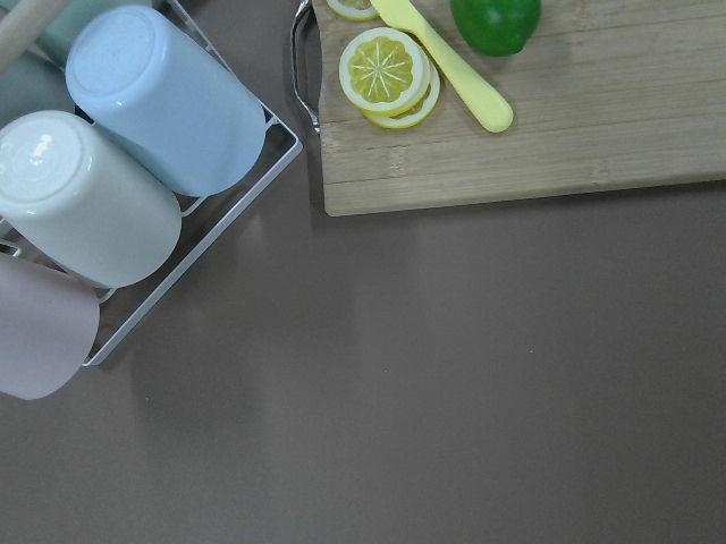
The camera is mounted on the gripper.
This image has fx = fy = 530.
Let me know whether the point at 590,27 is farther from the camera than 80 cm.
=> no
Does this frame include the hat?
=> no
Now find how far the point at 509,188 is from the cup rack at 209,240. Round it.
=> 22 cm
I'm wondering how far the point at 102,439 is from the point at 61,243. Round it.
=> 20 cm
